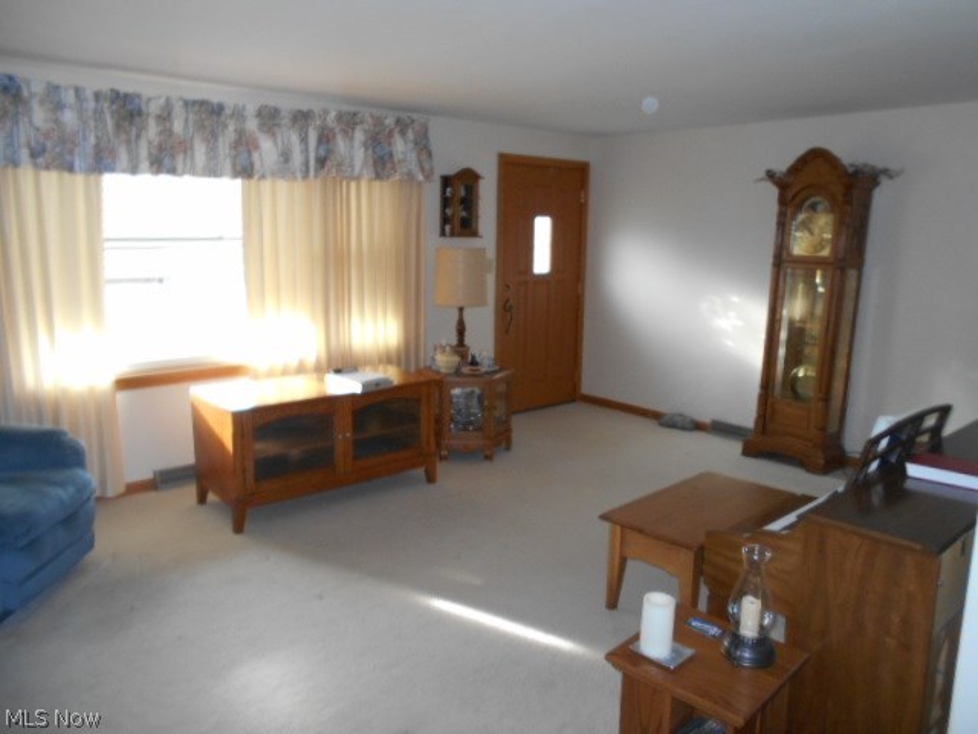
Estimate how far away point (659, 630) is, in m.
1.736
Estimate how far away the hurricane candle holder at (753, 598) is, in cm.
177.0
